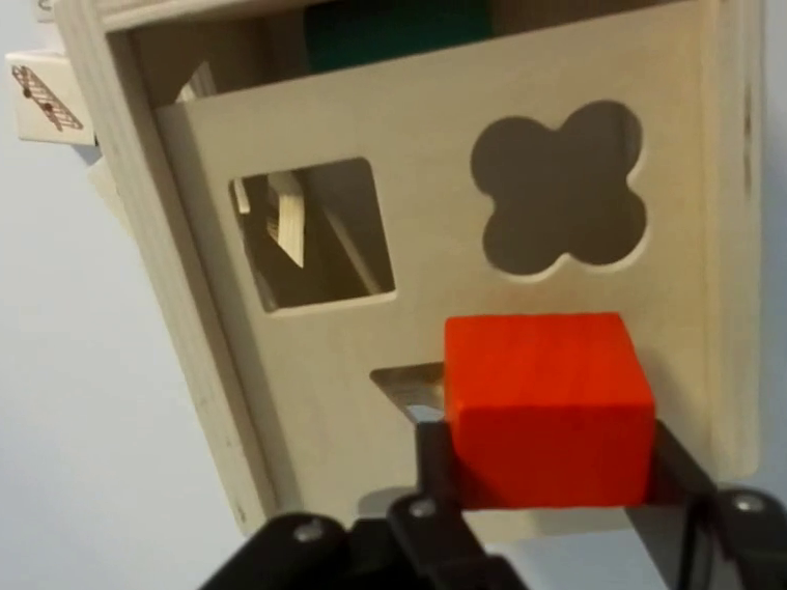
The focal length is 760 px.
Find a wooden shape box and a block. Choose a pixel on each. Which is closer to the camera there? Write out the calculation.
Wooden shape box: at (520, 169), depth ≈ 18.1 cm
Block: at (547, 390), depth ≈ 15.6 cm
Depths: 15.6 < 18.1
Closer to the camera: block
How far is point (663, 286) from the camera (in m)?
0.179
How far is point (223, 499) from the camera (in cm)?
39.0
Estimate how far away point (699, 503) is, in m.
0.131
